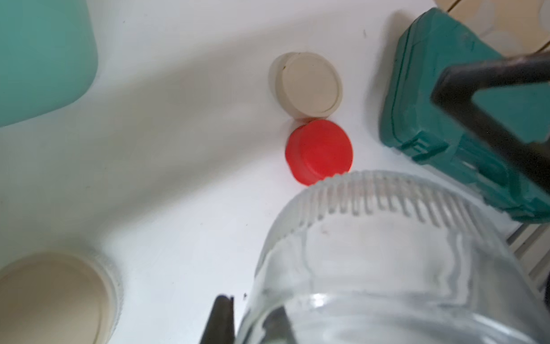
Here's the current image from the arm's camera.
which of the spot at pixel (336, 149) and the spot at pixel (526, 231) does the camera see from farther away
=> The spot at pixel (526, 231)
Tell me the distance between the camera and the spot at pixel (234, 288). (in mm)
=> Approximately 288 mm
Looking at this photo, what's the depth of the spot at pixel (76, 218)? (in mm)
=> Approximately 249 mm
